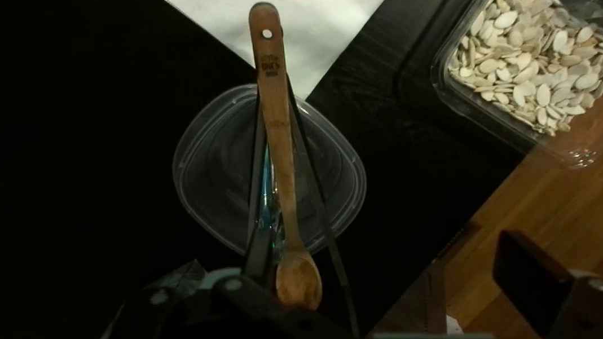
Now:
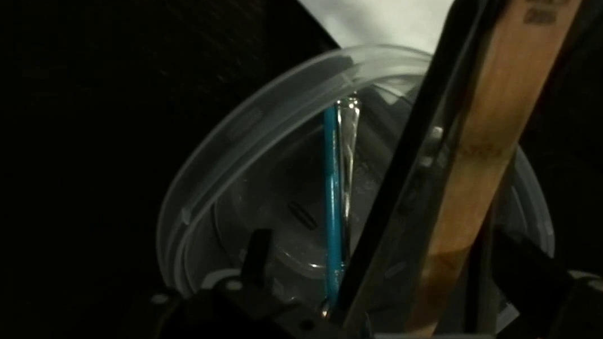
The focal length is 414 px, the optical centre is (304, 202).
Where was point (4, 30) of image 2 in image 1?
[114, 88]
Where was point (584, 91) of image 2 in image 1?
[420, 84]
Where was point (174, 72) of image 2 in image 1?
[188, 99]
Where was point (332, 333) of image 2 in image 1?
on the gripper
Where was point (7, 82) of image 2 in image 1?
[116, 111]
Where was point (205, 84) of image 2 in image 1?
[203, 103]
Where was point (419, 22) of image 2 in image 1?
[307, 59]
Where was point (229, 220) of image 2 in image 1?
[224, 173]
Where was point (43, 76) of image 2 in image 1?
[131, 107]
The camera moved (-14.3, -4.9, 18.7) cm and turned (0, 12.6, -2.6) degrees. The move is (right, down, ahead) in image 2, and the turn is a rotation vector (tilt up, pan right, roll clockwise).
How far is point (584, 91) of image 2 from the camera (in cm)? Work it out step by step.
In image 1: (420, 84)
Lens distortion: small
Corrected for the turn = (420, 84) rotated by (0, -12.6, 2.6) degrees = (331, 92)
Shift in x = 331 - 584 = -253 px
Pixels from centre = 331 - 304 = 27 px
Depth = (focal length × move right - pixels from centre × move ahead) / shift = (414 × (-14.3) - 27 × 18.7) / (-253) = (-5920.2 - 504.9) / (-253) = -6425.1 / (-253) = 25.4 cm
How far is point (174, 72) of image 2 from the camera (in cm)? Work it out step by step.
In image 1: (188, 99)
Lens distortion: small
Corrected for the turn = (188, 99) rotated by (0, -12.6, 2.6) degrees = (87, 82)
Shift in x = 87 - 174 = -87 px
Pixels from centre = 87 - 304 = -217 px
Depth = (focal length × move right - pixels from centre × move ahead) / shift = (414 × (-14.3) - (-217) × 18.7) / (-87) = (-5920.2 - (-4057.9)) / (-87) = -1862.3 / (-87) = 21.4 cm
